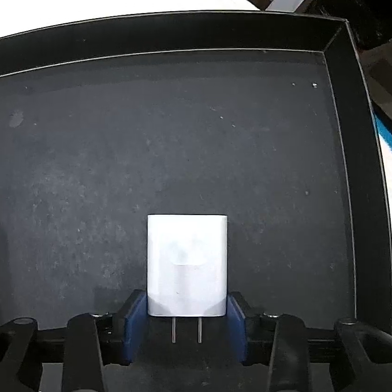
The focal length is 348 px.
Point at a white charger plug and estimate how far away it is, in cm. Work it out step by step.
Location: (187, 262)
Opposite edges: (187, 215), (187, 317)
Apparent span = 317 - 215 = 102 px
Real span: about 4.6 cm
Distance from the camera = focal length * real span / apparent span = 348 * 4.6 / 102 = 15.7 cm
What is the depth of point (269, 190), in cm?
17.9
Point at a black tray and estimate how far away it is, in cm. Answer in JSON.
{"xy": [131, 141], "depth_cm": 18.1}
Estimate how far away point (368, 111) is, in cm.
15.5
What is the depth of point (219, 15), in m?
0.159
